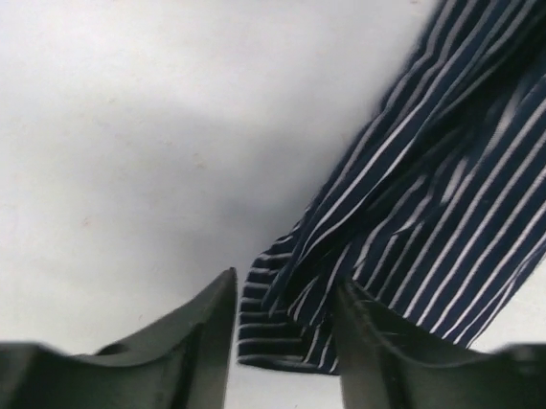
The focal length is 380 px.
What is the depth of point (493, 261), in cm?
13.6
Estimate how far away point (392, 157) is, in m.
0.130
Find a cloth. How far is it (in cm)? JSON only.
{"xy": [451, 195], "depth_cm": 13.1}
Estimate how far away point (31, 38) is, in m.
0.152
